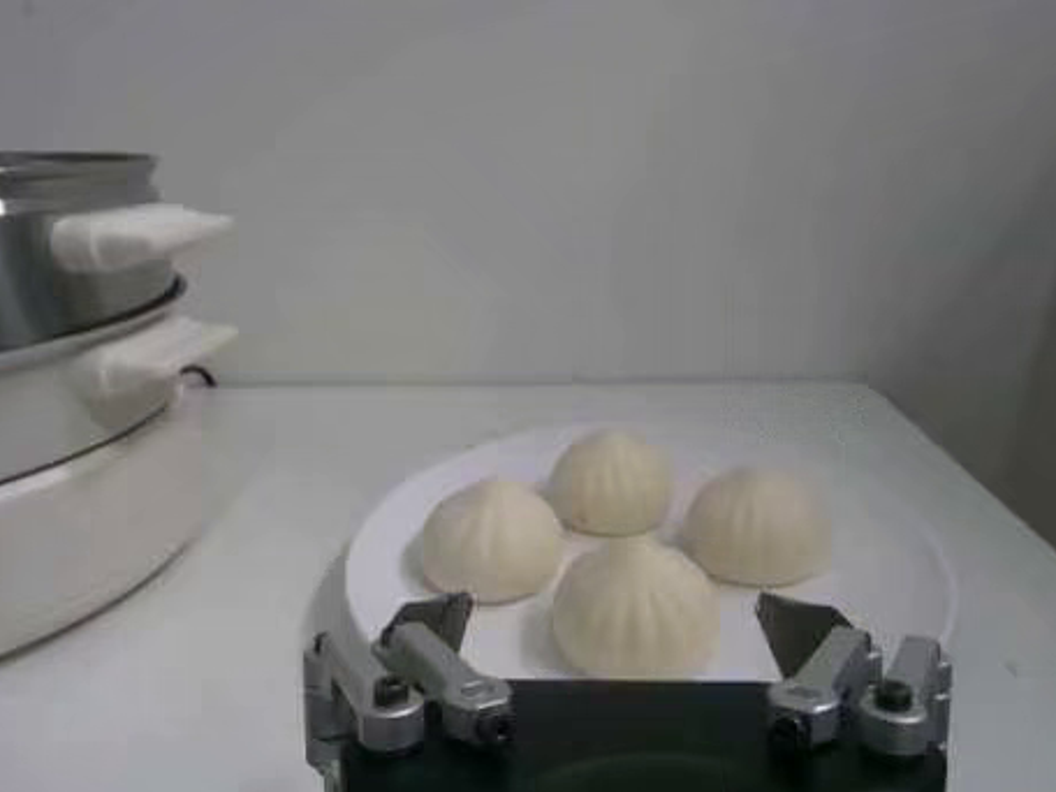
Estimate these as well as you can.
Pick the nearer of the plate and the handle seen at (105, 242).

handle

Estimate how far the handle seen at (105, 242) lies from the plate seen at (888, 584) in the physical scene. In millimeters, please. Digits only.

407

